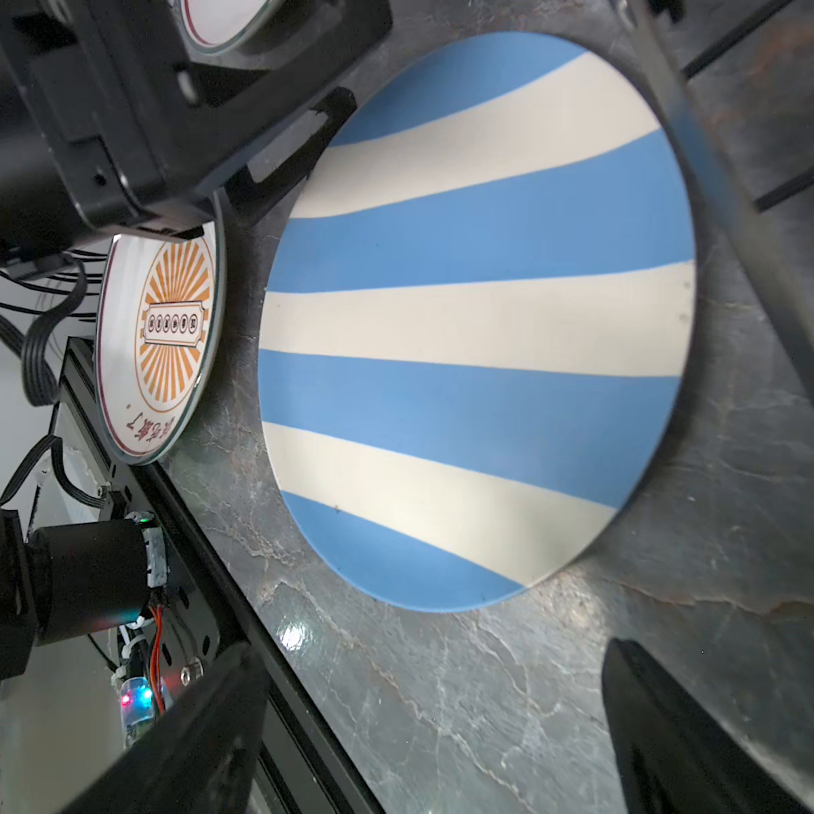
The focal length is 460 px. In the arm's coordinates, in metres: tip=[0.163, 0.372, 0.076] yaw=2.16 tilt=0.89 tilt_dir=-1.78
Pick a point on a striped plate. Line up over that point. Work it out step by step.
Striped plate: at (479, 298)
Where the gripper would land: (560, 595)
Error right in the picture ≈ -0.021 m
Error up in the picture ≈ 0.093 m
Picture right, in the arm's axes = (cos(yaw), sin(yaw)) = (cos(2.16), sin(2.16)) = (-0.556, 0.831)
Picture up, in the arm's axes = (-sin(yaw), cos(yaw)) = (-0.831, -0.556)
Move = error right × picture right + error up × picture up = -0.021 × (-0.556, 0.831) + 0.093 × (-0.831, -0.556) = (-0.066, -0.069) m
New position = tip + move = (0.163, 0.372) + (-0.066, -0.069) = (0.097, 0.303) m
Distance to move = √((-0.066)² + (-0.069)²) = 0.095 m
Lined up before the move (within 0.02 m)? 0.095 ≥ 0.02, so no
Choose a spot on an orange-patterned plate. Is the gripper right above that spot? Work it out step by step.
Orange-patterned plate: at (163, 281)
Where the gripper would land: (560, 595)
Error right in the picture ≈ -0.304 m
Error up in the picture ≈ 0.170 m
Picture right, in the arm's axes = (cos(yaw), sin(yaw)) = (cos(2.16), sin(2.16)) = (-0.556, 0.831)
Picture up, in the arm's axes = (-sin(yaw), cos(yaw)) = (-0.831, -0.556)
Move = error right × picture right + error up × picture up = -0.304 × (-0.556, 0.831) + 0.170 × (-0.831, -0.556) = (0.028, -0.347) m
New position = tip + move = (0.163, 0.372) + (0.028, -0.347) = (0.191, 0.025) m
Distance to move = √(0.028² + (-0.347)²) = 0.348 m
Lined up (within 0.02 m)? 0.348 ≥ 0.02, so no
